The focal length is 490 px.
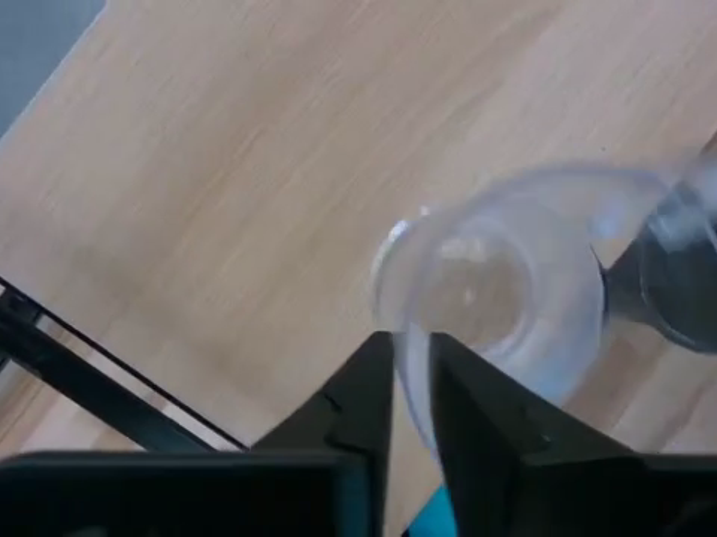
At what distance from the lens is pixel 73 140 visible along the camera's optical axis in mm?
159

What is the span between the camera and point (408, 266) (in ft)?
0.557

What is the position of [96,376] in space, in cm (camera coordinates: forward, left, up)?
(13.5, 7.3, -3.0)

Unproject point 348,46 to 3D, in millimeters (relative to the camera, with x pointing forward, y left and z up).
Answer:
(164, 3, 75)

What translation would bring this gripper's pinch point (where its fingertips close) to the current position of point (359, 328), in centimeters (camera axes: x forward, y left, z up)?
(6.4, 1.3, -0.2)

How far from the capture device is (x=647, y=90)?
0.173m

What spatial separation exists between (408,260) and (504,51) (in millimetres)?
81

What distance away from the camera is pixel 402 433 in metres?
0.178

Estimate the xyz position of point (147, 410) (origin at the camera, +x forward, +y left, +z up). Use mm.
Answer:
(137, 60, -40)

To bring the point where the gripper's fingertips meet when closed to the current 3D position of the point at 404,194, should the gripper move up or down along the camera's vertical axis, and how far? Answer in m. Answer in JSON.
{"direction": "up", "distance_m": 0.046}

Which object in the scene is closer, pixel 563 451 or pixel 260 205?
pixel 563 451

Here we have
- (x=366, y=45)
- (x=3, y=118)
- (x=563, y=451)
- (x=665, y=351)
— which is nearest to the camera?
(x=563, y=451)

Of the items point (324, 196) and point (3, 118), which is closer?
point (324, 196)

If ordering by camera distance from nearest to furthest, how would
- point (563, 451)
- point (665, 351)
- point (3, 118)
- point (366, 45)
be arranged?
point (563, 451) < point (366, 45) < point (665, 351) < point (3, 118)

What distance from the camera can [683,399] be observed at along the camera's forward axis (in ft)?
1.134

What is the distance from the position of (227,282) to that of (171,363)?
1.36 inches

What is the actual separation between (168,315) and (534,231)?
5.14 inches

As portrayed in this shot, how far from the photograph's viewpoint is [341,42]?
6.44 inches

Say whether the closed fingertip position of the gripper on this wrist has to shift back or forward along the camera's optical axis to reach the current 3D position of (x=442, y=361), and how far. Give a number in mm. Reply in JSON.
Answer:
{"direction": "back", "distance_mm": 19}

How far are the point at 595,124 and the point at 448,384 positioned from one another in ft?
0.438

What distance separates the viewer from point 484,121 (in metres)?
0.170

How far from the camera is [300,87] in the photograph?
0.537 ft

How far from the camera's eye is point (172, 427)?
0.138 m

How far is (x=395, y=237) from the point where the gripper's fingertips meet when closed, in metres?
0.069

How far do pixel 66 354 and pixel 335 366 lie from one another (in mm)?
83

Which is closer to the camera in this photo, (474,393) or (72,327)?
(474,393)
